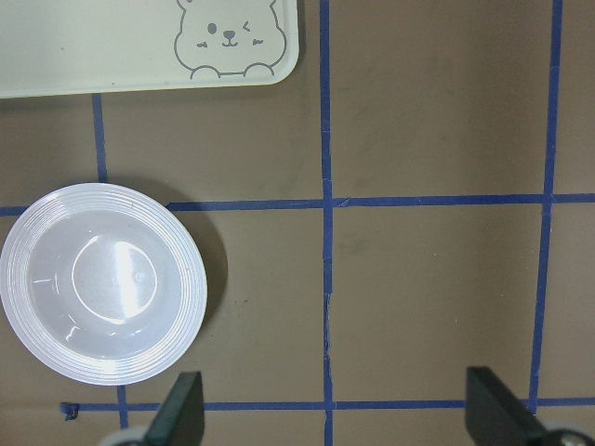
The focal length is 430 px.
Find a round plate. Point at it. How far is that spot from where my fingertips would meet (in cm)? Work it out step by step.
Where the fingertips would meet: at (331, 378), depth ≈ 16.0 cm
Round plate: at (104, 281), depth ≈ 48.7 cm
Forward = object depth − fingertip depth = 48.7 − 16.0 = 32.7 cm
Right of the fingertips ≈ -23.1 cm
Down from the fingertips ≈ 0.8 cm
Distance = √(forward² + right² + down²) = √(32.7² + (-23.1)² + 0.8²) = 40.0 cm
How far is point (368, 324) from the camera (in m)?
0.495
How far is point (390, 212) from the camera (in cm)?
47.4
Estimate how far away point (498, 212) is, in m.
0.471
